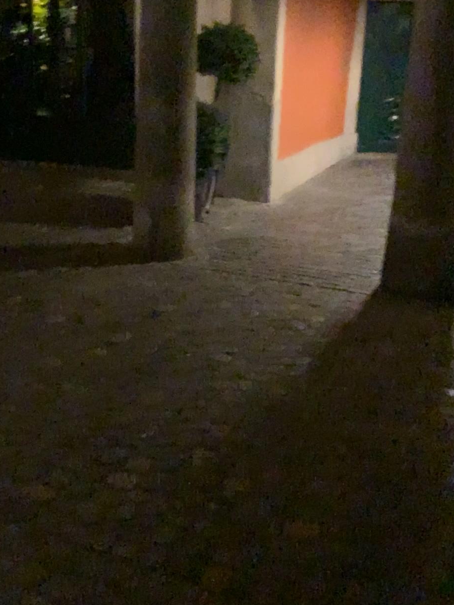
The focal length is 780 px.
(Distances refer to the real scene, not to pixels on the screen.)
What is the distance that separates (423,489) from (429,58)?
101 inches

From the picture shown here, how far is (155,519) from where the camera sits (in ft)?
8.00

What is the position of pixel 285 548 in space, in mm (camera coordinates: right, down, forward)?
(167, 709, 2323)

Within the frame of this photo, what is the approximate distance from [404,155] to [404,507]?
98.4 inches

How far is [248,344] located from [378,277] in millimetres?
1391

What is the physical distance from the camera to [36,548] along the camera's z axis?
7.44 ft

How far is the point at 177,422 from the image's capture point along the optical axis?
304 centimetres

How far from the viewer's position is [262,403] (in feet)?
10.6

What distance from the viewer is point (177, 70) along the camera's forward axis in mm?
4859

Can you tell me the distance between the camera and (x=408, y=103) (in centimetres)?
444

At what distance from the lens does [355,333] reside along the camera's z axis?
404 centimetres

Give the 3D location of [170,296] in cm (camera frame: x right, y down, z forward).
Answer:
(-32, -4, 440)

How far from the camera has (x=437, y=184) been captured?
444 centimetres

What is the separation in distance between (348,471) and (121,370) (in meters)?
1.13

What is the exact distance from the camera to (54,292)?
4338 mm

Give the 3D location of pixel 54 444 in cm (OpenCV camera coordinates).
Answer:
(-62, 51, 282)
